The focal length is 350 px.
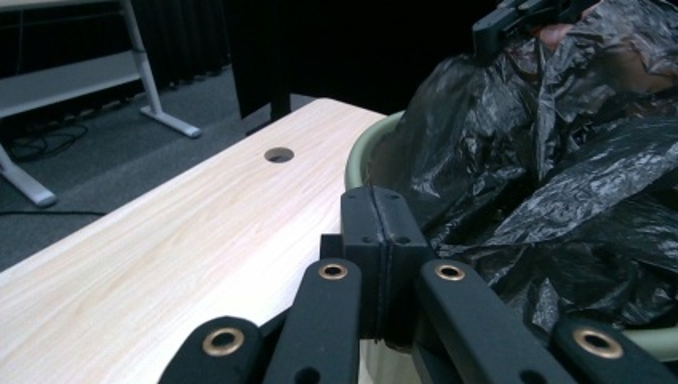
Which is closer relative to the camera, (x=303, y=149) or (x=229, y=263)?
(x=229, y=263)

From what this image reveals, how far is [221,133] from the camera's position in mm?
1967

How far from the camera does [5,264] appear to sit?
1213 mm

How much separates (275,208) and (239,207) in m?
0.05

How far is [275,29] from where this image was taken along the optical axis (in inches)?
61.51

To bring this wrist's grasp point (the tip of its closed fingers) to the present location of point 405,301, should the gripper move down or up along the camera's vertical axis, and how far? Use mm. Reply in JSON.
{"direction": "down", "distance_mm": 18}

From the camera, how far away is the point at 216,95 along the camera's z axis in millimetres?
2366

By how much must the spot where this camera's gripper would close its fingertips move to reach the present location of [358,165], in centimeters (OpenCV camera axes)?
(0.3, -2.4, 10.7)

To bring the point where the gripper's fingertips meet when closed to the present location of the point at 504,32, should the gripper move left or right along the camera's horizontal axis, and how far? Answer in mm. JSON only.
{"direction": "right", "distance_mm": 120}

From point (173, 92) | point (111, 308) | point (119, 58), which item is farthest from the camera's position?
point (173, 92)

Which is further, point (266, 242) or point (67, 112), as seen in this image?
point (67, 112)

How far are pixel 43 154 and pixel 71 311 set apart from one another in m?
1.88

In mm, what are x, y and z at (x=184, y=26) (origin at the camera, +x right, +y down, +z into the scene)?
(-1055, -1133, 2355)

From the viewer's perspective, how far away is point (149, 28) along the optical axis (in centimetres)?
218.1

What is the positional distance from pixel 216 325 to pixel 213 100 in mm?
2488

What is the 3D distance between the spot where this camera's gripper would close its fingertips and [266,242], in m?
0.34

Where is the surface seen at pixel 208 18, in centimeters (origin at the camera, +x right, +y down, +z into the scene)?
(-93.1, -124.2, 246.4)

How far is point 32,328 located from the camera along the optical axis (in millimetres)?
331

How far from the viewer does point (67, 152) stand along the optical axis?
1755mm

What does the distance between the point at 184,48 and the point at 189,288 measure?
2.50 meters

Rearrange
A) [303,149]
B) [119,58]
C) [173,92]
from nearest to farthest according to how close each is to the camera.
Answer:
[303,149] → [119,58] → [173,92]

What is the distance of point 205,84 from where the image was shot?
2.52 m

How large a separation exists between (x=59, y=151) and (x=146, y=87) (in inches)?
21.62

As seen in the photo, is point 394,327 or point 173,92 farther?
point 173,92

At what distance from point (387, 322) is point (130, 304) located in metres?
0.36

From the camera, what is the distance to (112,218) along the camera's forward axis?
1.483 ft

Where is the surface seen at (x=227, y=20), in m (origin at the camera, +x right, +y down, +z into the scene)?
(-0.466, -0.722, 1.447)
